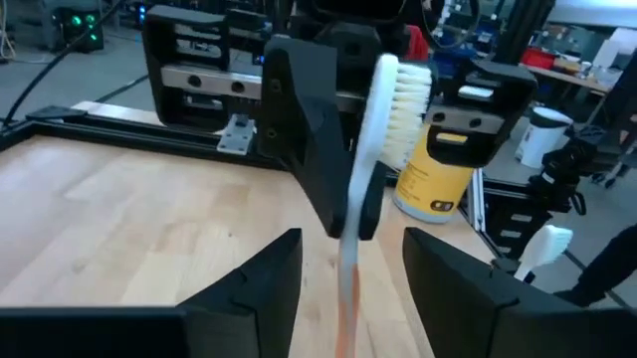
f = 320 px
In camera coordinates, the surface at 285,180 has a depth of 54.7 centimetres.
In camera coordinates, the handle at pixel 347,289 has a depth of 11.0 centimetres.
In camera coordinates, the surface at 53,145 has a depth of 48.9 centimetres.
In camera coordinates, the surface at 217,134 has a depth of 60.3 centimetres.
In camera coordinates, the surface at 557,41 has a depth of 442.0 centimetres.
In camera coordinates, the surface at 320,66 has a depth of 13.1 centimetres.
